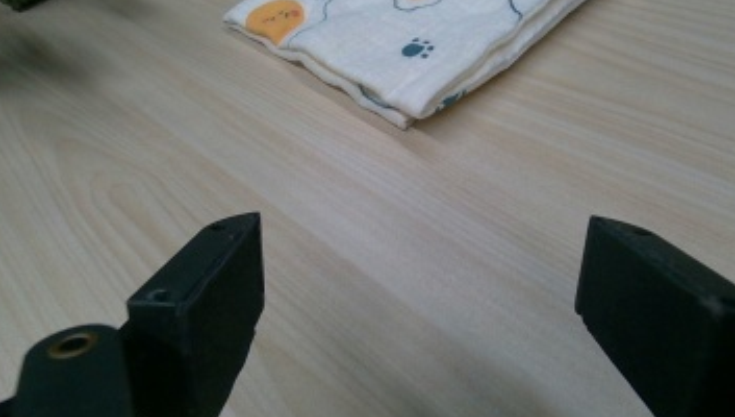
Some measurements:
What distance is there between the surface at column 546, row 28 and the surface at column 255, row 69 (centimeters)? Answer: About 14.2 centimeters.
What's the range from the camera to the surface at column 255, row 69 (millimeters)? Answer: About 231 millimeters.
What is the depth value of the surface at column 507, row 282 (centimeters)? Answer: About 14.3 centimeters.
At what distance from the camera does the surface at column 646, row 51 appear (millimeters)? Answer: About 196 millimeters.
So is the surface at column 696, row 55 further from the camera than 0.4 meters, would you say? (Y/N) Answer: N.
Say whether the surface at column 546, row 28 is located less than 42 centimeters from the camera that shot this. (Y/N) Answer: Y.
